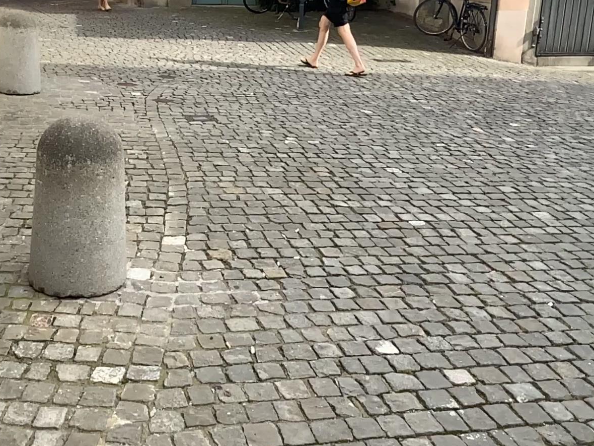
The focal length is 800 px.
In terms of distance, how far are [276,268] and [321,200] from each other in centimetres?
106

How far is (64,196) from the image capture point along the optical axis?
2.97 m

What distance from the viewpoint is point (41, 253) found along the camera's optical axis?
3066 millimetres

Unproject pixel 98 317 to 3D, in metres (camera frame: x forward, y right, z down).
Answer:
(2.95, -0.74, 0.35)

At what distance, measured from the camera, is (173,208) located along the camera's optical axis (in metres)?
4.20

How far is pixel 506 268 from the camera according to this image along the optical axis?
3.85 m

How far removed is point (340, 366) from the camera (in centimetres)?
281

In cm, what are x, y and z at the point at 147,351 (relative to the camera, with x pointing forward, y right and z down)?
(276, -51, 44)

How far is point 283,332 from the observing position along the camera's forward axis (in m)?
2.99

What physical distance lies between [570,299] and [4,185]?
2.90 m

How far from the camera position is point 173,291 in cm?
323

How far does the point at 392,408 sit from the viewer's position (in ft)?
8.56

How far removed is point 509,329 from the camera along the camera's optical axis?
323 cm

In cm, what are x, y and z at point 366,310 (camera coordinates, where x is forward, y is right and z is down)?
(325, 27, 34)
